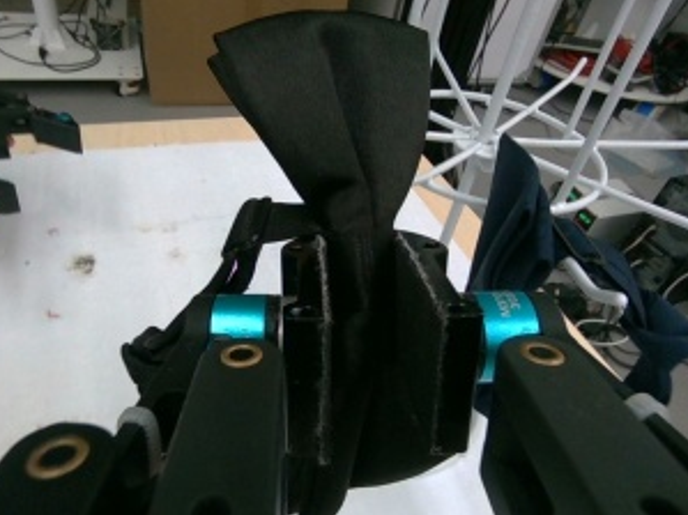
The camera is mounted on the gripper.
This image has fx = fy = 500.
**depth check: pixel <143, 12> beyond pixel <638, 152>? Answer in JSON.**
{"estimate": false}

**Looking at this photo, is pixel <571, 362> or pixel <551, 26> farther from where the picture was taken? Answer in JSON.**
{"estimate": "pixel <551, 26>"}

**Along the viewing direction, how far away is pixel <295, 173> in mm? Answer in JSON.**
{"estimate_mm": 98}

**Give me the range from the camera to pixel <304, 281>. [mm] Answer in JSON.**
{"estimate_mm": 84}

